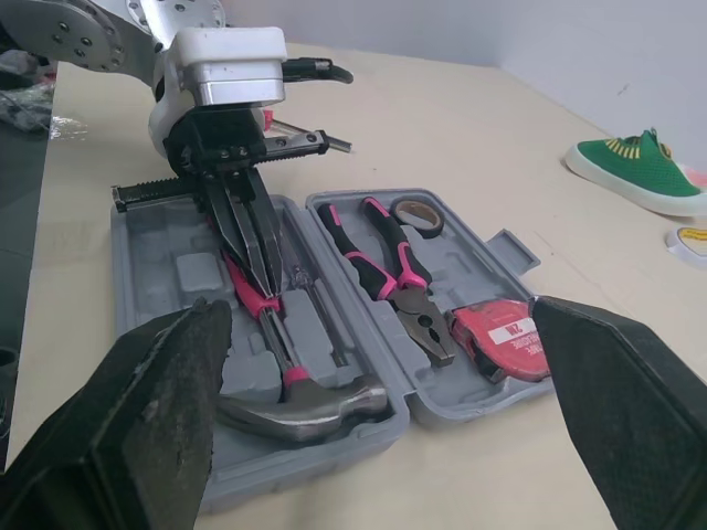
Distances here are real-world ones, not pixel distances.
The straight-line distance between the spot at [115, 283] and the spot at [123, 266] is 0.013 m.
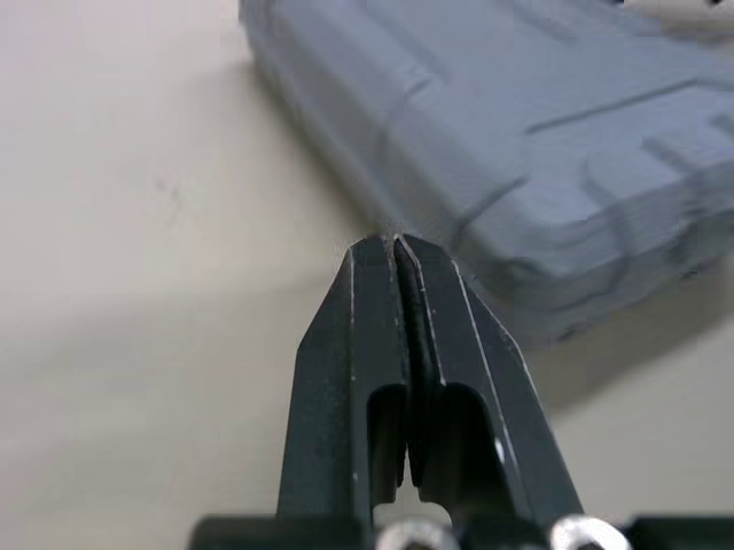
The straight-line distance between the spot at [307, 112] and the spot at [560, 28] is 0.091 m.
